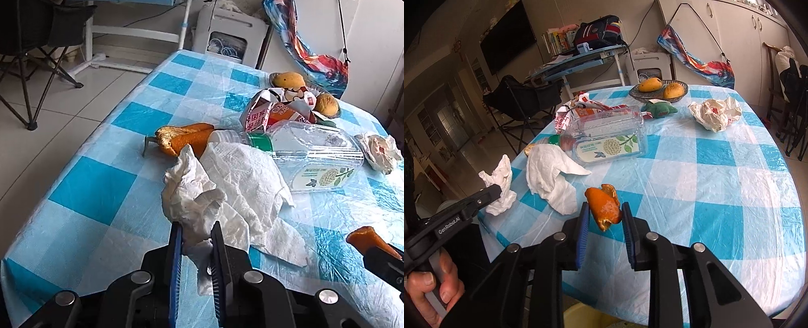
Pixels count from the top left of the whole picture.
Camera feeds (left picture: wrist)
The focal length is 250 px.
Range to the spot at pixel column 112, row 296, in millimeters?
around 64 mm

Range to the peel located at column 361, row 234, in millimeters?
around 156 mm

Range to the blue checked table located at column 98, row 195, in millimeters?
around 178 mm

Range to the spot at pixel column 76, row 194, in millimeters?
around 172 mm

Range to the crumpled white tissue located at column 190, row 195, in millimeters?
around 123 mm

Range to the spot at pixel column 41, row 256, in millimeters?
around 127 mm

